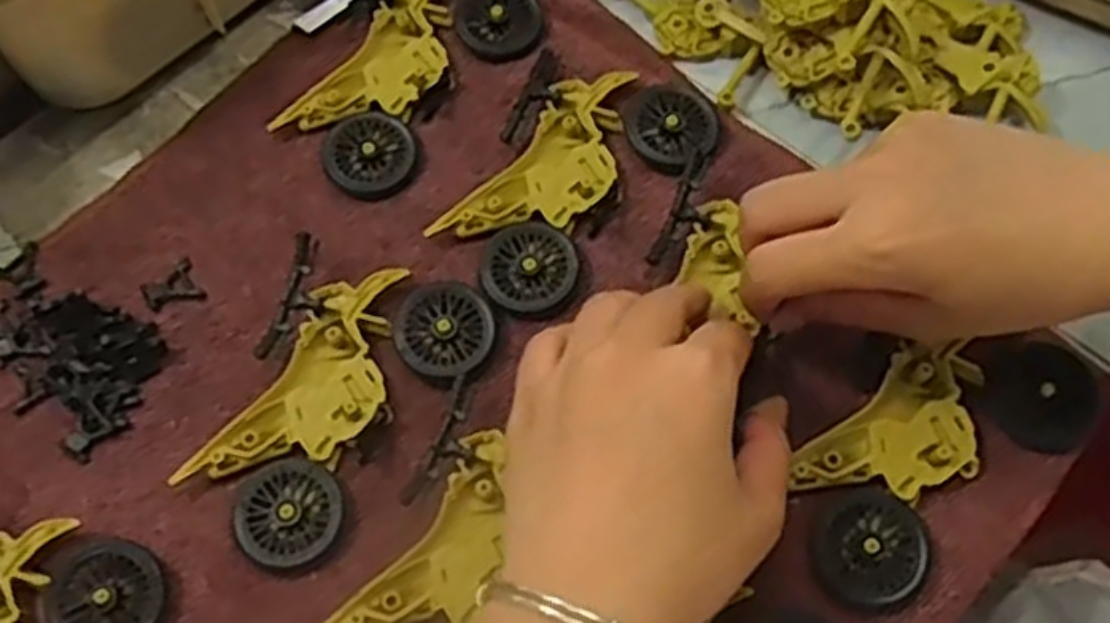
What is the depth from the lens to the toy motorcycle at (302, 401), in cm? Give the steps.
Edge pixels: (409, 270), (233, 508)
True size across the view ≈ 10.4 cm
Size in pixels = √((409 - 233)² + (508 - 270)²) = 296 px
Focal length ≈ 1040 px
Distance = focal length · true size / size in pixels = 1040 · 10.4 / 296 = 36.5 cm
